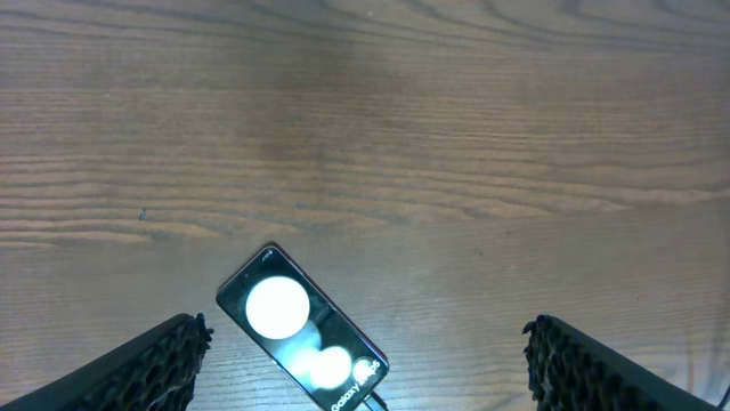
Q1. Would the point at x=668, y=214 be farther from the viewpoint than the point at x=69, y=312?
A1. yes

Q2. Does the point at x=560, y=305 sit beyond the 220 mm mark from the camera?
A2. yes

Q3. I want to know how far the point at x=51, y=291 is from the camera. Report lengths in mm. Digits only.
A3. 311

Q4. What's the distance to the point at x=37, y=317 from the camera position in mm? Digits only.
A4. 307

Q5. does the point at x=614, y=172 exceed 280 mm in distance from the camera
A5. yes

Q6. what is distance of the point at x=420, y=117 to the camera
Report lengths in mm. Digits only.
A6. 390

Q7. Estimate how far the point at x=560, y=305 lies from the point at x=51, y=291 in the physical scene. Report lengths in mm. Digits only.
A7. 481

